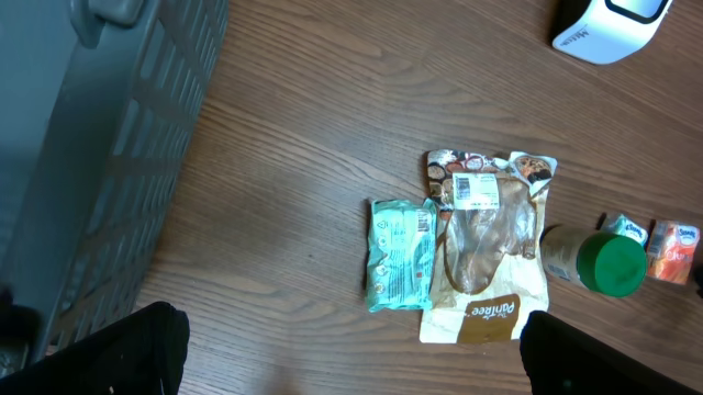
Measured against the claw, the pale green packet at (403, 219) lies right.
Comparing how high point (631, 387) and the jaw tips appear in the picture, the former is lower.
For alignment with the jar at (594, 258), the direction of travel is right.
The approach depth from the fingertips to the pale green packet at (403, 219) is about 262 mm.
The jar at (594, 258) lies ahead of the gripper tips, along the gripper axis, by 230 mm.
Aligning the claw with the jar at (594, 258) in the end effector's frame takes 250 mm right and 144 mm down.
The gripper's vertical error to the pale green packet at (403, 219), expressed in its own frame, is 116 mm down.
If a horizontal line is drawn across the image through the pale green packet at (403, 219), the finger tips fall below it.
